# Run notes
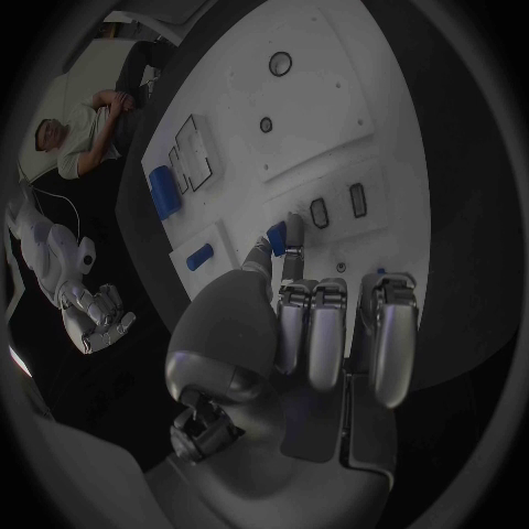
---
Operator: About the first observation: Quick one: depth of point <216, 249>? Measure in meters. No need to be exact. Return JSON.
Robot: {"value_m": 0.19}
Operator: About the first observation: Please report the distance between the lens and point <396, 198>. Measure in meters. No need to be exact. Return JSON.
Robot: {"value_m": 0.10}
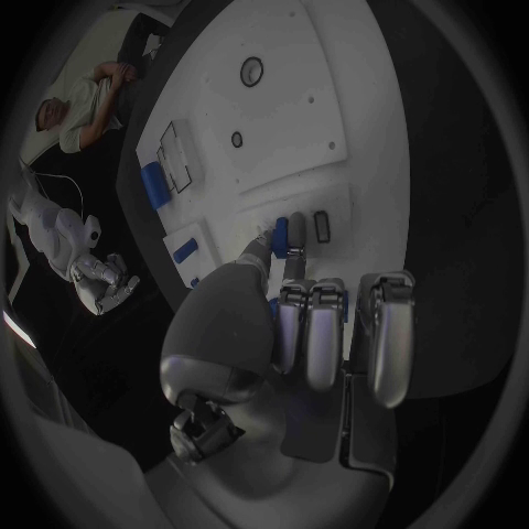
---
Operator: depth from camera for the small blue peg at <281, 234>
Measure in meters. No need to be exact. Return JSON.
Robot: {"value_m": 0.13}
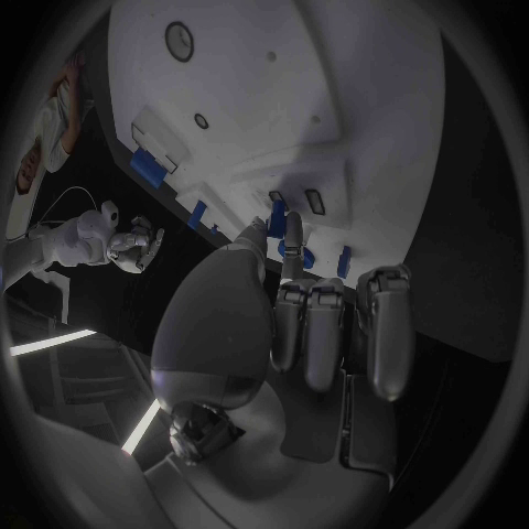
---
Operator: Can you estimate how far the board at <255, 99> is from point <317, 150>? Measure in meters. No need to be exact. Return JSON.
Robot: {"value_m": 0.04}
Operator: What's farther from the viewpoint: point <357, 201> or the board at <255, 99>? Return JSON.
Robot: {"value": "point <357, 201>"}
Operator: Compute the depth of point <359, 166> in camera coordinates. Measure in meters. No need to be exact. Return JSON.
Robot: {"value_m": 0.07}
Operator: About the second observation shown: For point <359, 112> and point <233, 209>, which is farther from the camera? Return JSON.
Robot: {"value": "point <233, 209>"}
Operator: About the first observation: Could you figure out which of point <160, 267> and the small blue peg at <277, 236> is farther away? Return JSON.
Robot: {"value": "point <160, 267>"}
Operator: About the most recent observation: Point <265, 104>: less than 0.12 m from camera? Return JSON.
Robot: {"value": true}
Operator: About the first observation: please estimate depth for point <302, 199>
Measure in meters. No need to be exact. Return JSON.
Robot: {"value_m": 0.13}
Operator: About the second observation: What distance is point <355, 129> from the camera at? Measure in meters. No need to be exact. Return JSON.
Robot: {"value_m": 0.08}
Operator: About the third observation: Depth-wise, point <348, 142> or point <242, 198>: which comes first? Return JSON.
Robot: {"value": "point <348, 142>"}
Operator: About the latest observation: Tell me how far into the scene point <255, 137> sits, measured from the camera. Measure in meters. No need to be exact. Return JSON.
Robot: {"value_m": 0.08}
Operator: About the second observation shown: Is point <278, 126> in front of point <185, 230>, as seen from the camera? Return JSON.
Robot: {"value": true}
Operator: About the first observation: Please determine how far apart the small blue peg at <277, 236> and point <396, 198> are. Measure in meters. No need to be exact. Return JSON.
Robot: {"value_m": 0.12}
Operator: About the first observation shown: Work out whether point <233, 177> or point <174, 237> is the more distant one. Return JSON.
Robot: {"value": "point <174, 237>"}
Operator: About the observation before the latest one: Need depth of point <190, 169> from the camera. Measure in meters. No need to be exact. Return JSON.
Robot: {"value_m": 0.15}
